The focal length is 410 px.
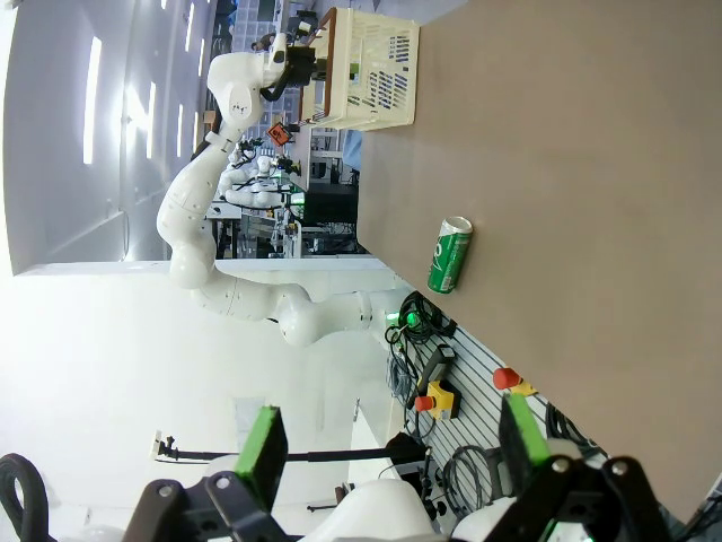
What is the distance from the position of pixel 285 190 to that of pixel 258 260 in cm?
101.8

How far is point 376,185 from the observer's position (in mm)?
1125

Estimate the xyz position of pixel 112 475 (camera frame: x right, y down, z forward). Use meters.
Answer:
(-1.520, 1.189, 1.957)

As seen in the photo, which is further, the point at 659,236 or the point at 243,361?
the point at 243,361

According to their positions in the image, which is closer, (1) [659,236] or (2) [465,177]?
(1) [659,236]

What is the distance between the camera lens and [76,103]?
244.1cm

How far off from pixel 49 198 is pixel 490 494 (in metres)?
2.954

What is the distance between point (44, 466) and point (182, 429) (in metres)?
1.112

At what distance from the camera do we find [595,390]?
16.46 inches

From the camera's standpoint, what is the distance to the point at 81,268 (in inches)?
72.08

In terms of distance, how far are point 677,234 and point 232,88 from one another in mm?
850

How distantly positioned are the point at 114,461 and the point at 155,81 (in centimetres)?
475.6

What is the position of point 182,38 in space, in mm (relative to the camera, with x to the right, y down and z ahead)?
(-3124, -4191, 5749)

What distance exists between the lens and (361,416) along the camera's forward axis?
86.14 inches

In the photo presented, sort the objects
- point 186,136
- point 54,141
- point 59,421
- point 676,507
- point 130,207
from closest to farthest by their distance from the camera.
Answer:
1. point 676,507
2. point 59,421
3. point 54,141
4. point 130,207
5. point 186,136

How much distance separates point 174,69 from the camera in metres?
5.468

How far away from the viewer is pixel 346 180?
3561 millimetres

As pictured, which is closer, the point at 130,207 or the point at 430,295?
the point at 430,295

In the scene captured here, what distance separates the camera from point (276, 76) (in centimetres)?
80.0

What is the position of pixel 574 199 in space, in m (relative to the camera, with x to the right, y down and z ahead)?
(0.260, -0.099, 0.447)

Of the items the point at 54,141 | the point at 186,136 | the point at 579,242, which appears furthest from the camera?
the point at 186,136

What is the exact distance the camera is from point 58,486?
1.882 metres

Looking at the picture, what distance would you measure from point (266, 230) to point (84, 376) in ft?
7.671
